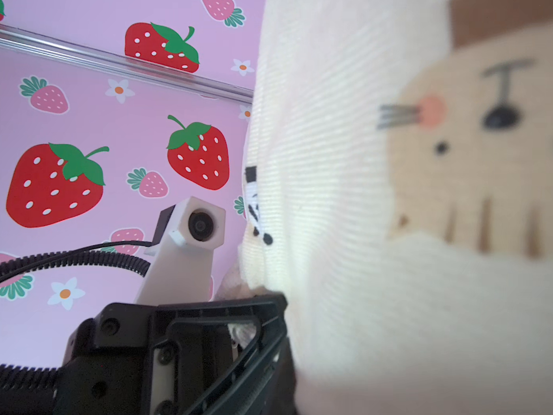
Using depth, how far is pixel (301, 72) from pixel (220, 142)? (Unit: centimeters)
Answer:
It's about 76.6 cm.
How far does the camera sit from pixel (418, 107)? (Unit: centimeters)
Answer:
The camera is 4.6 cm from pixel (418, 107).
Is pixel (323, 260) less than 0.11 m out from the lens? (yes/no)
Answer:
Yes
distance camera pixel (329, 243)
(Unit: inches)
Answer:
I'd estimate 2.5 in.
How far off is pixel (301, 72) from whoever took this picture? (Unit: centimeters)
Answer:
Looks like 7.0 cm.
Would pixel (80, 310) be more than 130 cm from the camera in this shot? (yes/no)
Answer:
No
